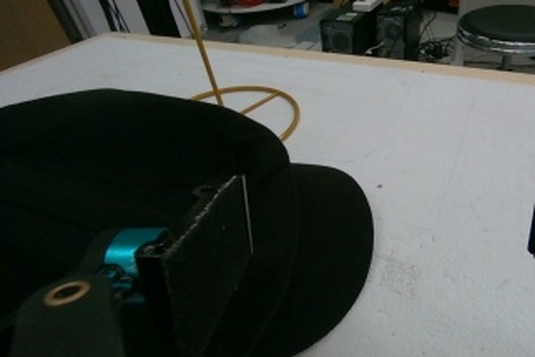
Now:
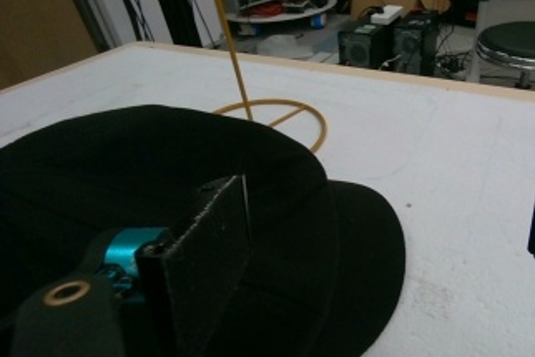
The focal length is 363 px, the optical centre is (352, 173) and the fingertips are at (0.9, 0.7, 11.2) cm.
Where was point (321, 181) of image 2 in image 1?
[283, 162]
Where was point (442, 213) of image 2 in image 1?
[413, 193]
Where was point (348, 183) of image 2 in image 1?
[318, 166]
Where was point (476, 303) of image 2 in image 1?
[442, 278]
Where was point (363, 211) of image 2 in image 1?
[329, 192]
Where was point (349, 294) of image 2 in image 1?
[315, 275]
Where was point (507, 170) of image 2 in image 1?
[478, 148]
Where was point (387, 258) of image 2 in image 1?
[354, 238]
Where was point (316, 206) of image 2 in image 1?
[276, 187]
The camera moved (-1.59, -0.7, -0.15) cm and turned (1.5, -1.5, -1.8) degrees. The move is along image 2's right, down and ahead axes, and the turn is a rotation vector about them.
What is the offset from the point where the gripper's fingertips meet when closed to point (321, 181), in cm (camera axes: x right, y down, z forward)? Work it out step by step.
In image 1: (283, 162)
Lens distortion: small
Corrected for the turn = (283, 162) rotated by (-1.5, 1.5, 1.8) degrees = (293, 170)
Shift in x = 293 - 321 = -28 px
Pixels from centre = 293 - 352 = -59 px
Depth = (focal length * move right - pixels from centre * move ahead) / shift = (363 * (-1.59) - (-59) * (-0.15)) / (-28) = (-577.17 - 8.85) / (-28) = -586.02 / (-28) = 20.9 cm
Right of the camera = (x - centre x) * depth / focal length = (321 - 352) * 20.9 / 363 = -1.8 cm
Down from the camera = (y - centre y) * depth / focal length = (181 - 173) * 20.9 / 363 = 0.5 cm
Offset = (right, down, depth) - fingertips = (-1.8, 0.5, 20.9) - (0.9, 0.7, 11.2) = (-2.7, -0.2, 9.7) cm
Between the fingers? no
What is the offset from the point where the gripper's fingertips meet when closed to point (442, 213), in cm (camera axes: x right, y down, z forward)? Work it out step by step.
In image 1: (413, 193)
Lens distortion: small
Corrected for the turn = (413, 193) rotated by (-1.5, 1.5, 1.8) degrees = (422, 205)
Shift in x = 422 - 442 = -20 px
Pixels from centre = 422 - 352 = 70 px
Depth = (focal length * move right - pixels from centre * move ahead) / shift = (363 * (-1.59) - 70 * (-0.15)) / (-20) = (-577.17 - (-10.5)) / (-20) = -566.67 / (-20) = 28.3 cm
Right of the camera = (x - centre x) * depth / focal length = (442 - 352) * 28.3 / 363 = 7.0 cm
Down from the camera = (y - centre y) * depth / focal length = (213 - 173) * 28.3 / 363 = 3.1 cm
Offset = (right, down, depth) - fingertips = (7.0, 3.1, 28.3) - (0.9, 0.7, 11.2) = (6.1, 2.4, 17.1) cm
Between the fingers? no
